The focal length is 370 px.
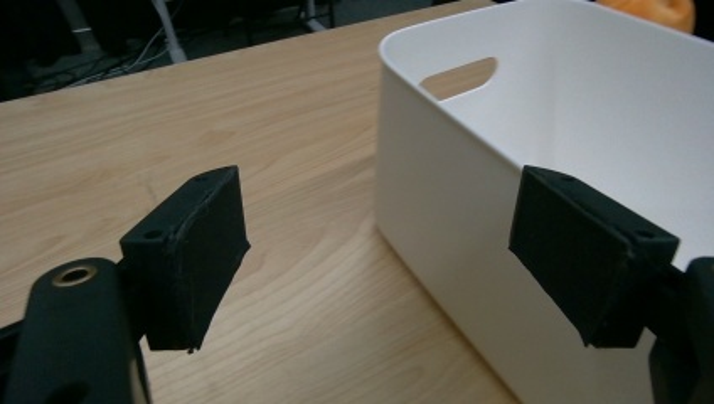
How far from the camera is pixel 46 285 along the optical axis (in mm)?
63

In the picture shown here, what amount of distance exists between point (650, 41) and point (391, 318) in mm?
250

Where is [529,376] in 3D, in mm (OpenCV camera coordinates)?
(92, 93, 195)

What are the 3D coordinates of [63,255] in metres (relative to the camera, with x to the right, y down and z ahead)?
(-0.224, 0.040, 0.276)

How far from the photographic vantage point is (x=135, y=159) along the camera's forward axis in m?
0.351

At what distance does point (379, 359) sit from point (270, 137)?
24.7 centimetres

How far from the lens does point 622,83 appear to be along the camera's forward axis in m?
0.254

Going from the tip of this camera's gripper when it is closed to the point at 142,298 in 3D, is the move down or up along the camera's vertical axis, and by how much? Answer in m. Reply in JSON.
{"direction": "down", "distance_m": 0.023}

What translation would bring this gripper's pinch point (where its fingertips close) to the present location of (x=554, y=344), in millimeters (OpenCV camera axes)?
(87, 71, 61)

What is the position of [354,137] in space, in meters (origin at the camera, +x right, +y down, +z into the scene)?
(-0.003, -0.069, 0.389)

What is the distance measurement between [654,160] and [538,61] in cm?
10.9

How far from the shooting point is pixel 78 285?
0.063 m

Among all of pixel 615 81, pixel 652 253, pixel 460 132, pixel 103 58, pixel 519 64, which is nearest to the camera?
pixel 652 253

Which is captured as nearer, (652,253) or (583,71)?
(652,253)

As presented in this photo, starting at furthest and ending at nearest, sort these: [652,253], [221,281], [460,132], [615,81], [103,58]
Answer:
[103,58]
[615,81]
[460,132]
[221,281]
[652,253]

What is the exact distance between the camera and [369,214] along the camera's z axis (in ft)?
1.042

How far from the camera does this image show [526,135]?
0.306 meters

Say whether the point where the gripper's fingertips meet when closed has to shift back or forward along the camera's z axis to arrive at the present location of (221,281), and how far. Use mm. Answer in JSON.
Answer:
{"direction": "back", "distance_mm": 18}

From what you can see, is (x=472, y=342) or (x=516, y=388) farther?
(x=472, y=342)

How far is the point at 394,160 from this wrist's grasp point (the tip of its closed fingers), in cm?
12.9

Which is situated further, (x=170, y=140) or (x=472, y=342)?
(x=170, y=140)

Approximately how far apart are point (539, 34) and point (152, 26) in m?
2.094

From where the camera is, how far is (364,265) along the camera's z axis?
284 mm

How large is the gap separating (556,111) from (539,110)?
0.041 ft

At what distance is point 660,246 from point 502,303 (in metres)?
0.135

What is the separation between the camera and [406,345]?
0.242 meters

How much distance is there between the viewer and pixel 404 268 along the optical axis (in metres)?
0.283
